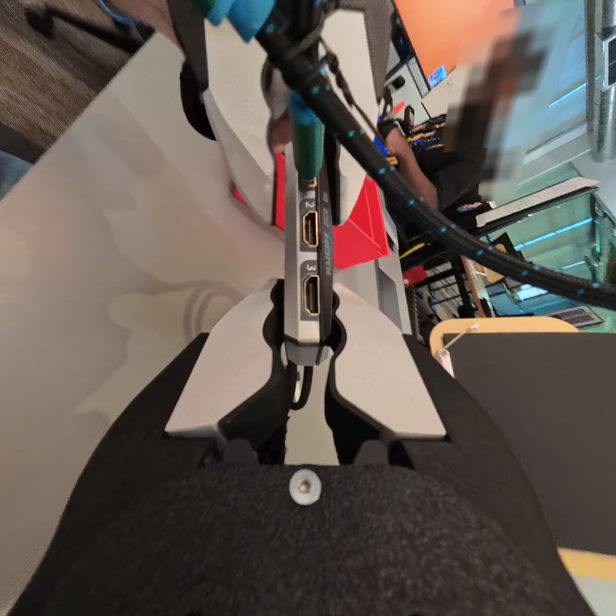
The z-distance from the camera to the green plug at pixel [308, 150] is 88mm.
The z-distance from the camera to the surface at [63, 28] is 968mm.
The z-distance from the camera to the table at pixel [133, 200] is 267mm.
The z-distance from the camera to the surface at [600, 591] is 3752mm.
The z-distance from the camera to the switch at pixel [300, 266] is 97mm.
